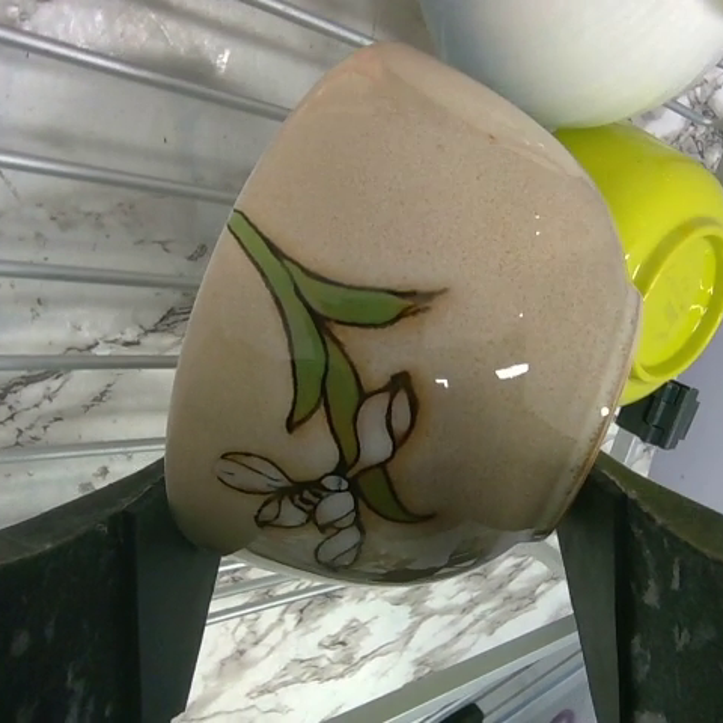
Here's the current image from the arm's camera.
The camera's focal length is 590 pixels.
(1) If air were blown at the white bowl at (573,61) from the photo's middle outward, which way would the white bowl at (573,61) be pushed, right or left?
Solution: right
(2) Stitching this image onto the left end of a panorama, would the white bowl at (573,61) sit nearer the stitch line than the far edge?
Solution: yes
